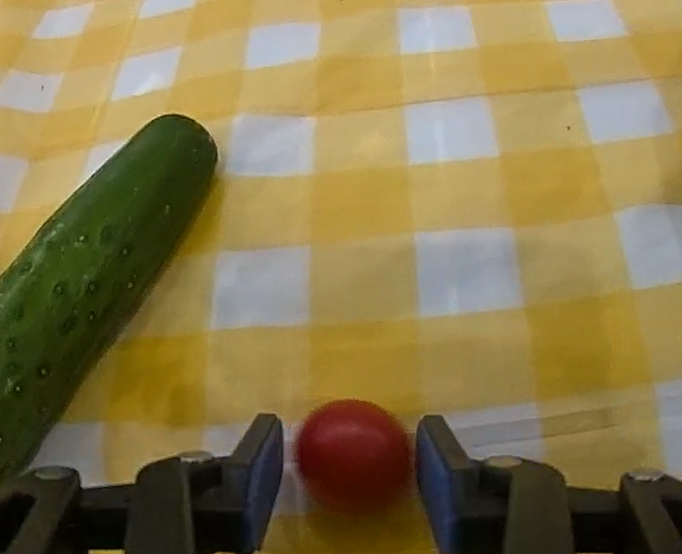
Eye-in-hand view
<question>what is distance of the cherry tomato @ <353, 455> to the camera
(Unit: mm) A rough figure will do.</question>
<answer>Maybe 132 millimetres.</answer>
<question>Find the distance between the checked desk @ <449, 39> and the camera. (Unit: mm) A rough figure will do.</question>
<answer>That's 243 millimetres.</answer>
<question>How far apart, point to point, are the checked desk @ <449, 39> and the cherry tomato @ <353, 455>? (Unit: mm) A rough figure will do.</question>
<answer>approx 175 millimetres</answer>
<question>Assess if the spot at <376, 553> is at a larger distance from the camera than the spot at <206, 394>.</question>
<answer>Nope</answer>
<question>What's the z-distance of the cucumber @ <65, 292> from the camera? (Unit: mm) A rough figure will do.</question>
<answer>Maybe 178 millimetres.</answer>
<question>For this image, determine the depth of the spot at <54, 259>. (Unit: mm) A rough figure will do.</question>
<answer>Around 179 millimetres.</answer>
